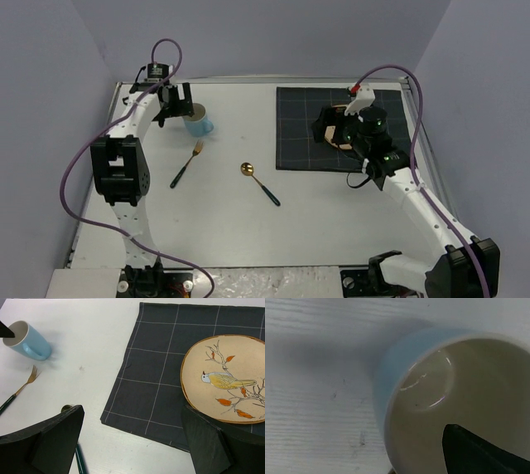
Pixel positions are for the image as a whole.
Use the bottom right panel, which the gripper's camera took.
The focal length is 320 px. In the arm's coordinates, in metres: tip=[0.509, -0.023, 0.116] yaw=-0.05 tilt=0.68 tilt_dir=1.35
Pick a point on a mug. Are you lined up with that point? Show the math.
Mug: at (472, 408)
Where the gripper would land, going straight down: (339, 391)
Gap right in the image ≈ 0.084 m
Gap up in the image ≈ -0.007 m
Image right, in the arm's axes = (cos(yaw), sin(yaw)) = (cos(-0.05), sin(-0.05)) = (0.999, -0.050)
Image up, in the arm's axes = (-sin(yaw), cos(yaw)) = (0.050, 0.999)
Move = gap right × image right + gap up × image up = 0.084 × (0.999, -0.050) + (-0.007) × (0.050, 0.999) = (0.084, -0.011) m
Target = tip + move = (0.509, -0.023) + (0.084, -0.011) = (0.593, -0.034) m
Distance to move = √(0.084² + (-0.011)²) = 0.085 m
Lined up (within 0.02 m)? 0.085 ≥ 0.02, so no
